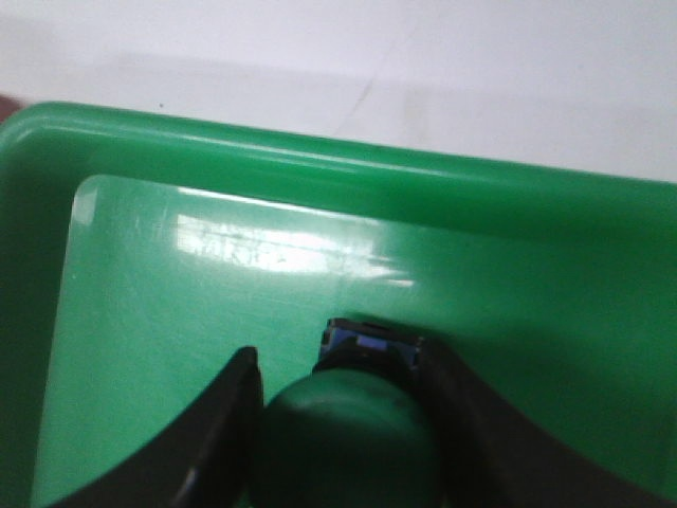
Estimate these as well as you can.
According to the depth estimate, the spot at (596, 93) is 165 mm from the camera.
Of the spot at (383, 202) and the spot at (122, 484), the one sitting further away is the spot at (383, 202).
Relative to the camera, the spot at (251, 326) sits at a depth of 185 mm.
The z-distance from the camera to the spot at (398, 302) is 176 mm.
